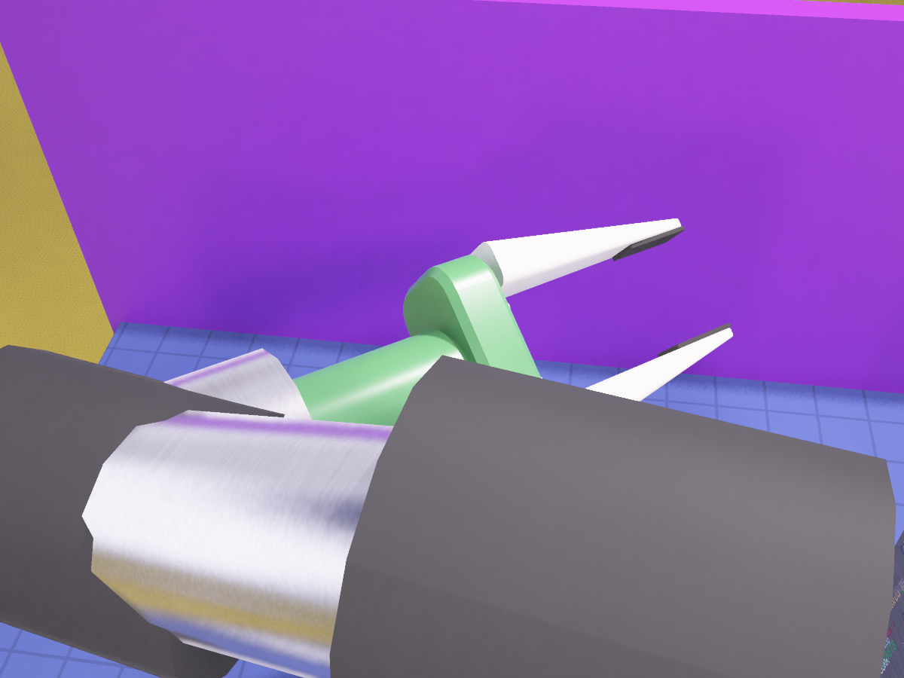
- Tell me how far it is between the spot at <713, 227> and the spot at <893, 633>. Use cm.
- It comes to 31.0 cm.
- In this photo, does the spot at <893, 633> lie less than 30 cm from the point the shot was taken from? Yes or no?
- no
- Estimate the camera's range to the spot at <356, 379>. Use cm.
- 38.2 cm or so.
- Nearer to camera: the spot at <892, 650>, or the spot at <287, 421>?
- The spot at <287, 421> is in front.
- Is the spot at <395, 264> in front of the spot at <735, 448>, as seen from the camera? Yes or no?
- no
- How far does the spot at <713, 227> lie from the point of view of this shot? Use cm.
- Looks like 71.4 cm.
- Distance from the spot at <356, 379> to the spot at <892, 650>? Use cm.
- 34.4 cm
